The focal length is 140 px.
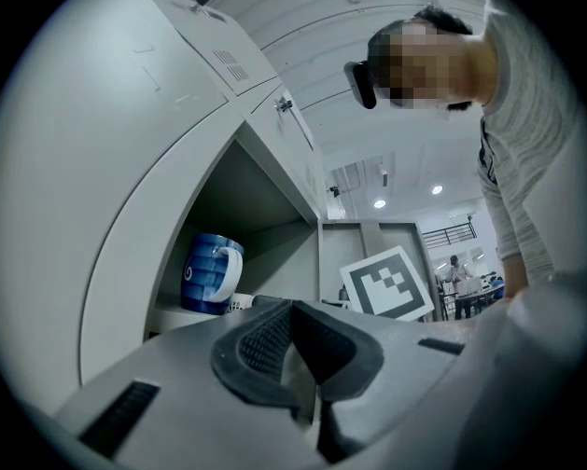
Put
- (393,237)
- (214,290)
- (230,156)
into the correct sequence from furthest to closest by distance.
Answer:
(393,237) > (230,156) > (214,290)

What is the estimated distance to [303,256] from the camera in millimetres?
324

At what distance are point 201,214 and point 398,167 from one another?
5.60 m

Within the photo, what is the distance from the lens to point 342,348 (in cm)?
5.9

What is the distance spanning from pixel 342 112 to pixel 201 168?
74.69 inches

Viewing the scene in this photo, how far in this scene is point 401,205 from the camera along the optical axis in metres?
5.10

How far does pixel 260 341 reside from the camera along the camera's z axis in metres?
0.07

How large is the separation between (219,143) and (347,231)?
0.29 m

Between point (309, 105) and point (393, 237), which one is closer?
point (393, 237)

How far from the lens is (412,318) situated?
3.11 inches

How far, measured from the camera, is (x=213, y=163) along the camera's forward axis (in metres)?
0.11

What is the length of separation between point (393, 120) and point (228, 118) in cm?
203.8

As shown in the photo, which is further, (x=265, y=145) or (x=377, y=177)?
(x=377, y=177)

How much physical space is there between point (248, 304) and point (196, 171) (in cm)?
20.3

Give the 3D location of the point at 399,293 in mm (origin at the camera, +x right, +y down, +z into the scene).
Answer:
(86, 48, 93)

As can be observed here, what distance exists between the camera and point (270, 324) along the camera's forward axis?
0.255 ft

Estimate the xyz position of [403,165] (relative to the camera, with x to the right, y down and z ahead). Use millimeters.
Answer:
(3675, -2318, 3695)

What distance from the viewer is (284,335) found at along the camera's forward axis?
92 mm

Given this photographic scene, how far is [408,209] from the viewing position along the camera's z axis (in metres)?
5.18

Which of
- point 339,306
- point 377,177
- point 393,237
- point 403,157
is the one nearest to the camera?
point 339,306

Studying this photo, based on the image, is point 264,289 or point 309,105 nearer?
point 264,289

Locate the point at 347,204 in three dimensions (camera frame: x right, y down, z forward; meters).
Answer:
(2.406, -1.351, 5.942)

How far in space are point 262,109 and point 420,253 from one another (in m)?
0.44
